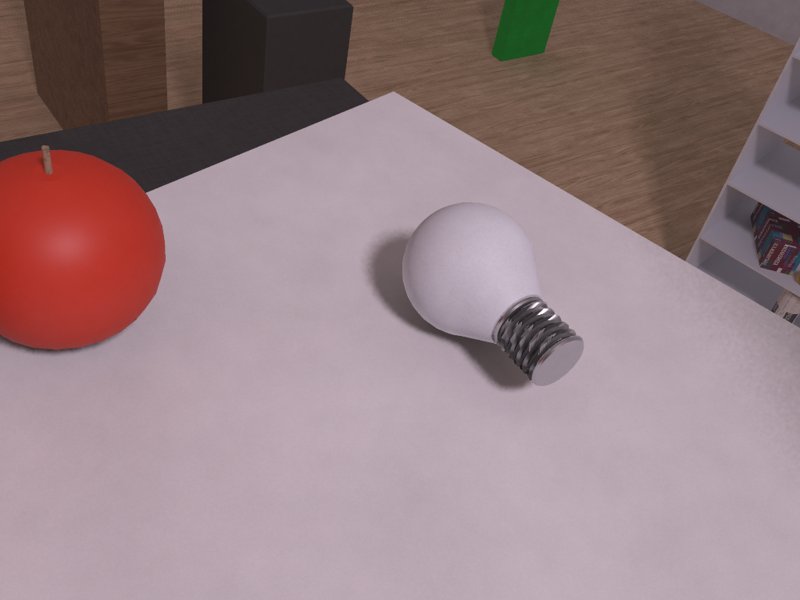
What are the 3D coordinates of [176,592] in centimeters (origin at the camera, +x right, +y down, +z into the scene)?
(-6.9, 9.0, 25.4)

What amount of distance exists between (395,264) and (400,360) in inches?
2.43

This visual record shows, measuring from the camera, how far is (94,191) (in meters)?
0.285

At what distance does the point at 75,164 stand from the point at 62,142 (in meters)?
0.143

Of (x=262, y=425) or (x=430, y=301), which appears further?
(x=430, y=301)

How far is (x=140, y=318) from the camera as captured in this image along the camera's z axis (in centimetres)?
33.6

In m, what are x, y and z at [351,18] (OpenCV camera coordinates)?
(-0.094, -0.541, 1.581)

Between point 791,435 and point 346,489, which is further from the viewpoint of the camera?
point 791,435

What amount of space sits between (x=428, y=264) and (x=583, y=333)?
3.55 inches

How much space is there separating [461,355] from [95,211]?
15.6cm

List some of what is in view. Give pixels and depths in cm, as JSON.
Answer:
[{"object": "bulb", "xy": [487, 288], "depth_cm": 31.9}]

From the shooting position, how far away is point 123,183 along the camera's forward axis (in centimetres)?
29.7

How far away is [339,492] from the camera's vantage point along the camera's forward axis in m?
0.290

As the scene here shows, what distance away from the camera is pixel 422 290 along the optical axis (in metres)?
0.330

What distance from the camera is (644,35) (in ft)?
10.032

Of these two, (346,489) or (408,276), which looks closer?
(346,489)

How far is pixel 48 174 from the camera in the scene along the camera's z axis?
0.283 m

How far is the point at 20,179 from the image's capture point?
28.0cm
